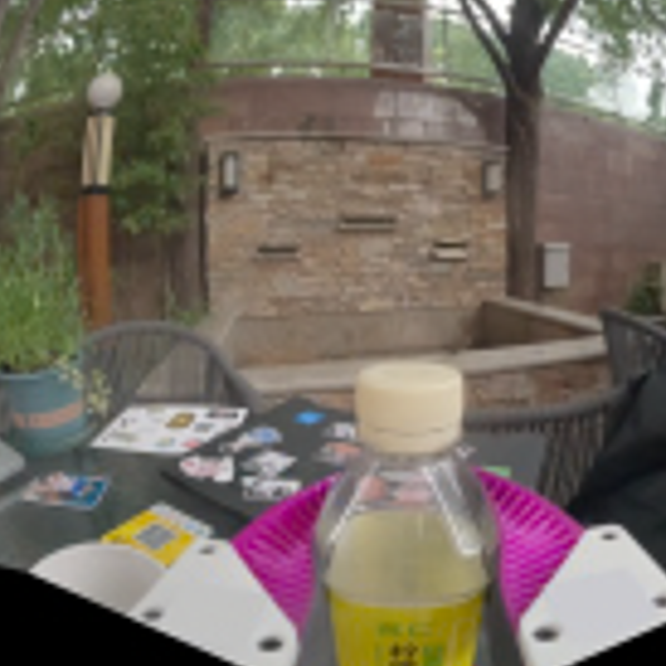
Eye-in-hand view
Prompt: Estimate the distance that separates point (294, 274) and point (294, 187). In metres, please.
Response: 0.69 metres

Prompt: Depth of point (274, 138) from the viewer (metres)?
Response: 3.14 metres

Prompt: Check whether the distance from the camera to point (162, 104) is below 2 metres.
Response: no

Prompt: Depth to point (405, 94), please. In metres, please.
Response: 3.18 metres

Prompt: Depth reading at point (294, 274) (metres)?
Response: 3.33 metres

